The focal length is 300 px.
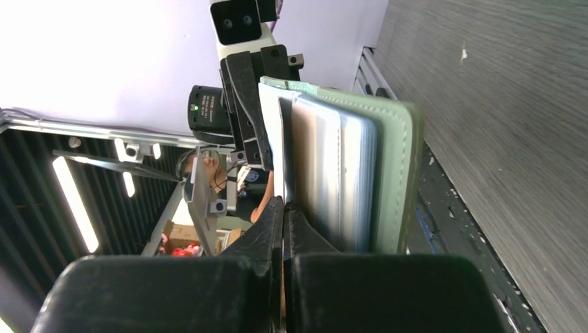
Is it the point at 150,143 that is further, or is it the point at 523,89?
the point at 150,143

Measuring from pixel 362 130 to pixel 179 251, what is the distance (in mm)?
4244

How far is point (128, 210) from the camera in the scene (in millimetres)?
4081

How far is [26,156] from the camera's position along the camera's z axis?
2533 millimetres

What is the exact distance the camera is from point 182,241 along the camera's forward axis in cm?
401.5

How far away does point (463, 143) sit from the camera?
277 millimetres

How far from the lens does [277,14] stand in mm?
276

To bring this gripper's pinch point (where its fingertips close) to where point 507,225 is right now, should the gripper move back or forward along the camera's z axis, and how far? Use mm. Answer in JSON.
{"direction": "forward", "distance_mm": 65}

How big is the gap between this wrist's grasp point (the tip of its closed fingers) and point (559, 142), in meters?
0.17

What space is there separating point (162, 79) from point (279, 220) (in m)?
0.73

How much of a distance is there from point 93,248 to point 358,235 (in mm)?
4048

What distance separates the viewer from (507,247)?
211mm

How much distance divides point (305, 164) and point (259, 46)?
0.20 meters

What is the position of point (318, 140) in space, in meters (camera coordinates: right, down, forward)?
(0.011, -0.011, 0.111)

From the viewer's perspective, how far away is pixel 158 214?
171.98 inches

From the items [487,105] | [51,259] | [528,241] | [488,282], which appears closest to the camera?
[528,241]

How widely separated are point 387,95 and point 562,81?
1.036ft

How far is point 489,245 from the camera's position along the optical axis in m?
0.23

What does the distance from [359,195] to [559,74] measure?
0.617 ft

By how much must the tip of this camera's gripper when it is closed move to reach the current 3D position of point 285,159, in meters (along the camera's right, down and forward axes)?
(0.001, -0.023, 0.001)

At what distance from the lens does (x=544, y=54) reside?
0.20 m

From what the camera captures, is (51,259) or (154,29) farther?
(51,259)

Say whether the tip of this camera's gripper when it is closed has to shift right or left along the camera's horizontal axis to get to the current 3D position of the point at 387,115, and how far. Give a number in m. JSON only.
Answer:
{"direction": "right", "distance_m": 0.030}

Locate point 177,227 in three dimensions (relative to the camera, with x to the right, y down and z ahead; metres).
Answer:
(-1.537, 0.787, 4.089)

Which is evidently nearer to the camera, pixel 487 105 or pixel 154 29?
pixel 487 105

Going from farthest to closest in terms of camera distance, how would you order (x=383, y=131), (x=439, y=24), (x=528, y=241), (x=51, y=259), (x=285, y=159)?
(x=51, y=259)
(x=439, y=24)
(x=528, y=241)
(x=285, y=159)
(x=383, y=131)

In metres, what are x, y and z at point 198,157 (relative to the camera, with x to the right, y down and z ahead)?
(-0.240, -0.033, 0.784)
